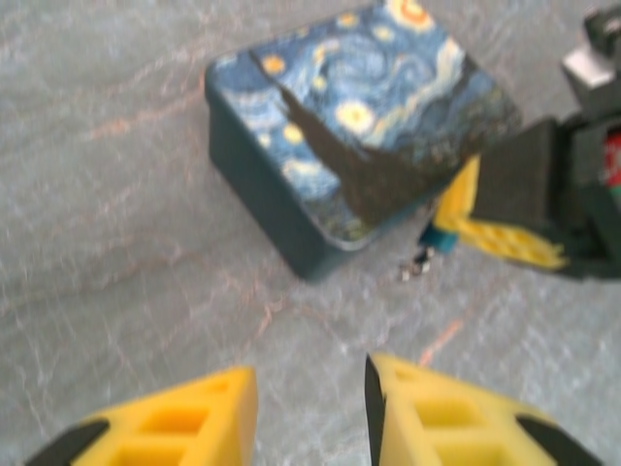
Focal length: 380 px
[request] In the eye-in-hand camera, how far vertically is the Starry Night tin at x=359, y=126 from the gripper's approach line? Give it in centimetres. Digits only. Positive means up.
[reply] 3.3
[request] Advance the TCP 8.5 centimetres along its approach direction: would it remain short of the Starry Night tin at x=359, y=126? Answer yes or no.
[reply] yes
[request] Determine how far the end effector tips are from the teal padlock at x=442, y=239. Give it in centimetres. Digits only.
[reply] 13.5
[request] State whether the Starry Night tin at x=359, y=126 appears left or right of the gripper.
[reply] right
